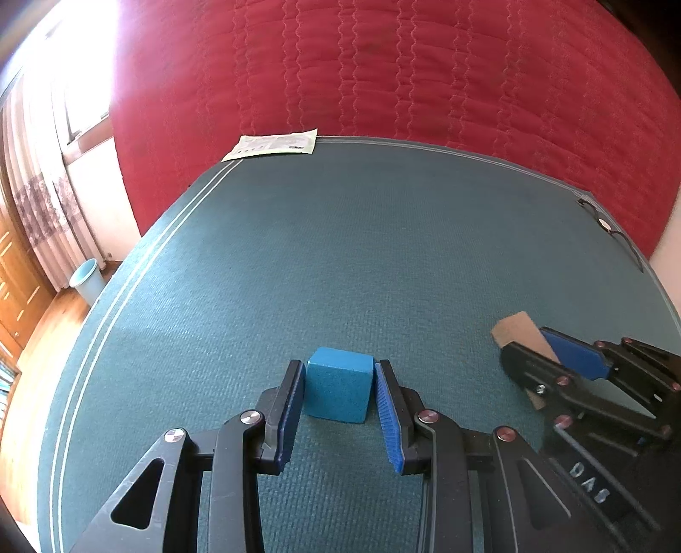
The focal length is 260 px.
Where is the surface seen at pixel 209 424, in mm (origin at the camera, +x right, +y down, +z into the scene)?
(-67, 63, 109)

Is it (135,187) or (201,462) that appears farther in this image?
(135,187)

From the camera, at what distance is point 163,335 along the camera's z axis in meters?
0.142

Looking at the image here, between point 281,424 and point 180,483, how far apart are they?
38 millimetres

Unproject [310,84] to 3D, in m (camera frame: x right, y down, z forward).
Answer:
(-0.056, -0.383, 0.353)

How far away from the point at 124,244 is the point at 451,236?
1539 millimetres

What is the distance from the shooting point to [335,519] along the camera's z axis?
0.272 ft

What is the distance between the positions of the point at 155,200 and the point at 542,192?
0.867 meters

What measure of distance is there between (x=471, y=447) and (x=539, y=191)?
435 millimetres

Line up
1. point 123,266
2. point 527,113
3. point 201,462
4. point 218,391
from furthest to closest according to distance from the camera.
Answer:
point 527,113 > point 123,266 > point 218,391 > point 201,462

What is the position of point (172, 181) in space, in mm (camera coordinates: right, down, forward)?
(-422, -291, 507)

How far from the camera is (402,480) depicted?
94 mm

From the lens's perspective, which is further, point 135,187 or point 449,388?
point 135,187

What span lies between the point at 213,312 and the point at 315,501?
0.126 metres

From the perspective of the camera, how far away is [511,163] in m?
0.384

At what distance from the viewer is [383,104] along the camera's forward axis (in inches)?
14.57

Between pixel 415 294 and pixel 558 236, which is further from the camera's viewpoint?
pixel 558 236

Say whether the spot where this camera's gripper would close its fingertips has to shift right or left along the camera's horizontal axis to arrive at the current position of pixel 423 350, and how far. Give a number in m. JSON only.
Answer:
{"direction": "right", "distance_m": 0.046}

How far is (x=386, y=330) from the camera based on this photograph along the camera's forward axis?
0.148 metres

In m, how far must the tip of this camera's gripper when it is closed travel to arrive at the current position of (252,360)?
0.049

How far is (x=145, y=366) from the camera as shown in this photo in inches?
4.99

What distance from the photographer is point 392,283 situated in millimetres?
172

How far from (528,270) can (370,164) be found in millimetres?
233

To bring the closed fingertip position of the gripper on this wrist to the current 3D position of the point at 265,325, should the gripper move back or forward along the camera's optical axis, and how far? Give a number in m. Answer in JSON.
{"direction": "forward", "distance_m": 0.019}

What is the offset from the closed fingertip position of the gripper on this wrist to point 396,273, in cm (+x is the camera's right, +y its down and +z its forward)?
(3.8, -5.2, 4.9)

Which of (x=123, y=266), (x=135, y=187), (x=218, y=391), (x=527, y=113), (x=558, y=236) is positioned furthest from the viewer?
(x=135, y=187)

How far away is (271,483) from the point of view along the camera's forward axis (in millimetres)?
93
